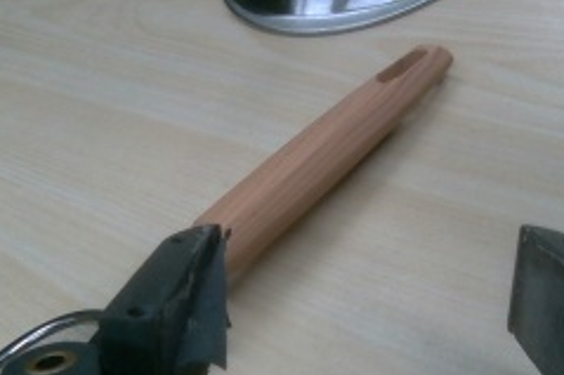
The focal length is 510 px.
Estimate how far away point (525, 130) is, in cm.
16.7
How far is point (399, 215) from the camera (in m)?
0.164
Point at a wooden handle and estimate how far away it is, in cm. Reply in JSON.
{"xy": [289, 182], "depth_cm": 16.1}
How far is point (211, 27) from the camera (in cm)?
25.0
